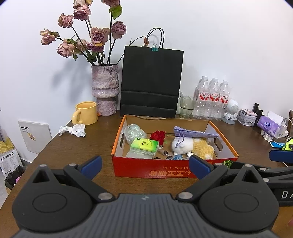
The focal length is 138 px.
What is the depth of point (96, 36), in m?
0.39
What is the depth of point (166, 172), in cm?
31.0
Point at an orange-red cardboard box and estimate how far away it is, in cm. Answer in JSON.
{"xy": [157, 171], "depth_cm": 30.9}
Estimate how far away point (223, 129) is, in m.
0.60
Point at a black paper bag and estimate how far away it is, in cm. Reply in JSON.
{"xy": [152, 82], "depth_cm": 56.7}
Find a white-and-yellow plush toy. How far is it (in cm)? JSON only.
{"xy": [192, 145], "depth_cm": 39.7}
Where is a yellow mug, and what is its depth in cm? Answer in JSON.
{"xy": [86, 113], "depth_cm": 52.4}
